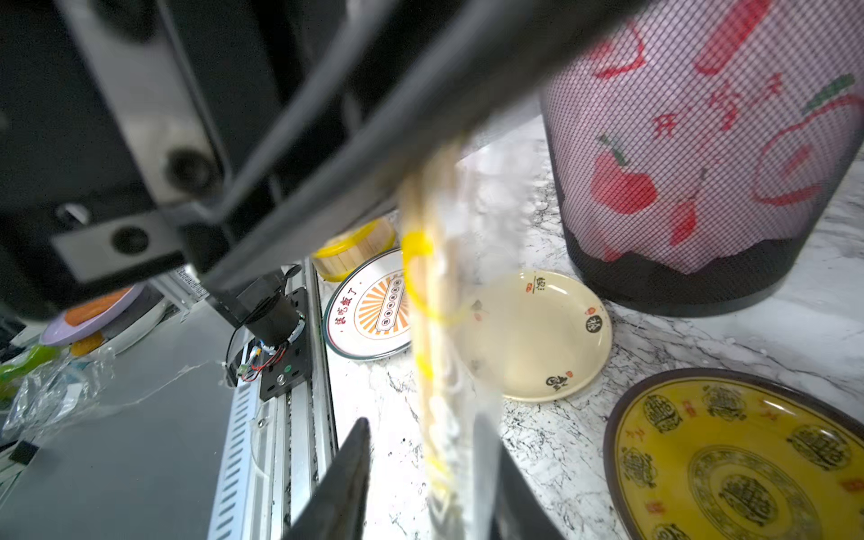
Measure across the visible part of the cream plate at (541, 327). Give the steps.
Actual span ≈ 14.5 cm
Edge pixels: (520, 272), (561, 397)
Apparent span = sqrt((561 - 520)^2 + (397 - 272)^2) = 132 px
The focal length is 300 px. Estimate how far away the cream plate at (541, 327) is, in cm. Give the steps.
Depth = focal length * actual span / apparent span = 300 * 14.5 / 132 = 33.0 cm
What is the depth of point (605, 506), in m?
0.208
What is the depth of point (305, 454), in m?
0.323
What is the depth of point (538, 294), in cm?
35.3
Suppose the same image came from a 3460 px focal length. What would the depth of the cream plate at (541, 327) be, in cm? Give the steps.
Depth = focal length * actual span / apparent span = 3460 * 14.5 / 132 = 380.1 cm
